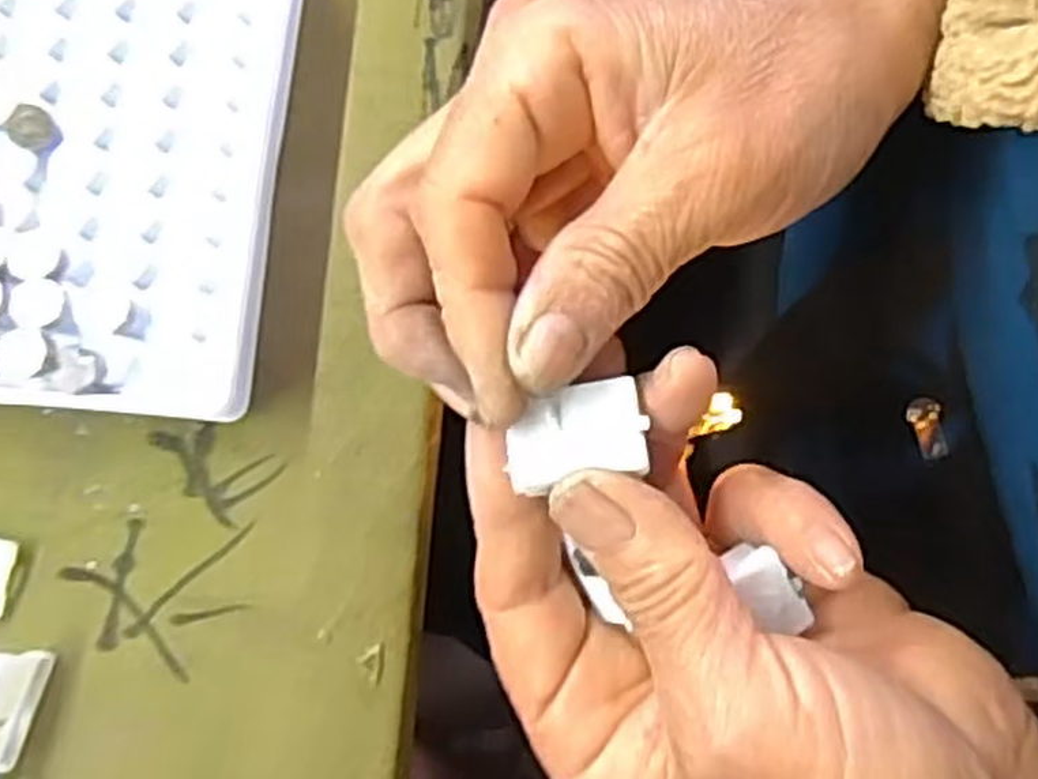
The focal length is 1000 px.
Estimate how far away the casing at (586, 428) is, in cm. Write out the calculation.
Edges: (506, 450), (649, 422)
Physical span ~ 2.8 cm
Span in pixels = sqrt((649 - 506)**2 + (450 - 422)**2) = 146 px
Depth = focal length * physical span / span in pixels = 1000 * 2.8 / 146 = 19.2 cm
